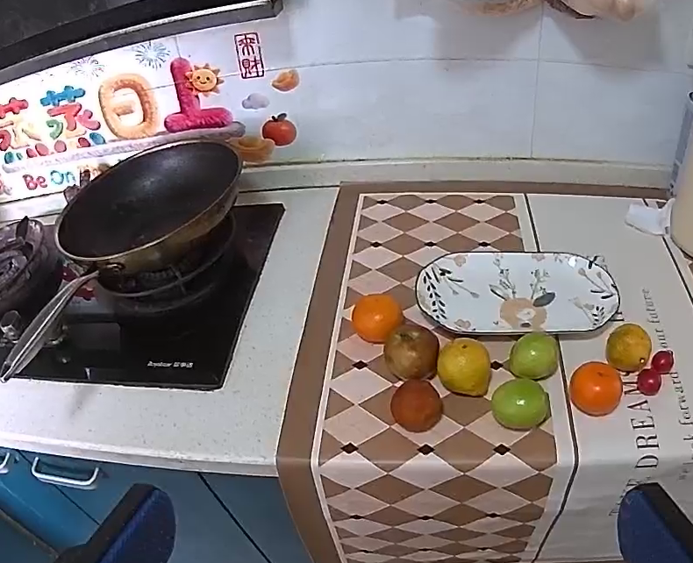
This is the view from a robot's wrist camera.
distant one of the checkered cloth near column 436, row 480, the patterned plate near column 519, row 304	The patterned plate.
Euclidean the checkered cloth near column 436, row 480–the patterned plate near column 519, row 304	27 centimetres.
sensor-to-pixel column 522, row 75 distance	81 centimetres.
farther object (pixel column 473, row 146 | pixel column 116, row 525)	Pixel column 473, row 146.
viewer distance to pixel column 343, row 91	88 centimetres.
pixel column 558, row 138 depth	88 centimetres.
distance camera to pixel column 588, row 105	83 centimetres.
